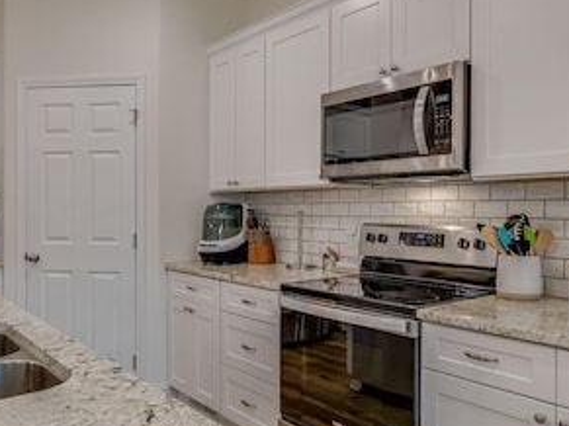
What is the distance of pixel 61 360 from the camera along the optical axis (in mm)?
1139

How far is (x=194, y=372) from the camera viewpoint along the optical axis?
3.22m

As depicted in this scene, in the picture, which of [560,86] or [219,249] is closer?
[560,86]

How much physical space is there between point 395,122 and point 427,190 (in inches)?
18.2

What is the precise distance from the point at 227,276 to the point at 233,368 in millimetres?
482

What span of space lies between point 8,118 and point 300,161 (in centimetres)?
196

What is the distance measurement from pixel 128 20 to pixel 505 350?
294cm

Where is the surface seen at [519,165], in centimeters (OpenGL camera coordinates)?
(83, 17, -203)

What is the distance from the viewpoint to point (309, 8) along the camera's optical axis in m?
2.83

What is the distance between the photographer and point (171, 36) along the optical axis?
351 cm

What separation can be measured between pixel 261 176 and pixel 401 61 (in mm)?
1088

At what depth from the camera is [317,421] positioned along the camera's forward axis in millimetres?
2319

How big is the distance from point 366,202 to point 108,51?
6.26ft

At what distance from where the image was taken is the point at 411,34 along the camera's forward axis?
237cm

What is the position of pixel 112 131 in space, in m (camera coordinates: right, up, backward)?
(-1.10, 0.52, -3.47)

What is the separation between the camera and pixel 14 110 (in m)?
3.47

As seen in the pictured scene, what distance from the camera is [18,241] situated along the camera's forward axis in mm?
3442

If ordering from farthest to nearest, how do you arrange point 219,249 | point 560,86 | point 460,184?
point 219,249 → point 460,184 → point 560,86

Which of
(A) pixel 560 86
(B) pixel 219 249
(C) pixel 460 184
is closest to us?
(A) pixel 560 86

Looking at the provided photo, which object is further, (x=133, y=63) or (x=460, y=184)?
(x=133, y=63)

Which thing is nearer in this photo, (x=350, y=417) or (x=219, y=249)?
(x=350, y=417)

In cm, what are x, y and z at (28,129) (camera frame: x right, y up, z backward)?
(-165, 53, -347)

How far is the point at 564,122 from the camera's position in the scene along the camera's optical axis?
75.4 inches
